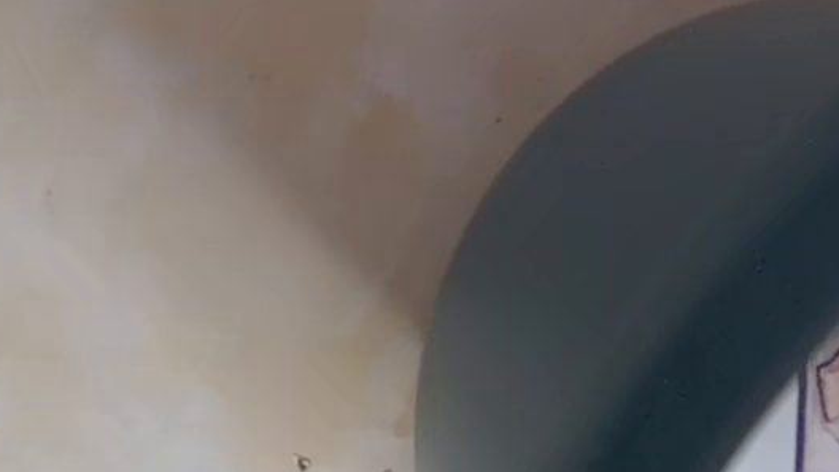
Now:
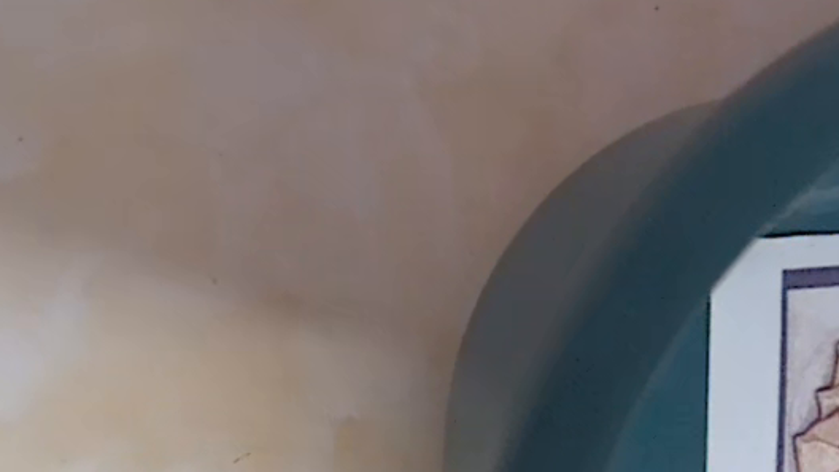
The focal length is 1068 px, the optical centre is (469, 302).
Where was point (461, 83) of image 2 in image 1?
out of view
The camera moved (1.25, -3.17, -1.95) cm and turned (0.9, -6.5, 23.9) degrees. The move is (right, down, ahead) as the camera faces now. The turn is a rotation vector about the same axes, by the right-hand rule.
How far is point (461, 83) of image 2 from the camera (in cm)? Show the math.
Same point in image 1: out of view, so can't triangulate
Depth by eye ≈ 13.8 cm
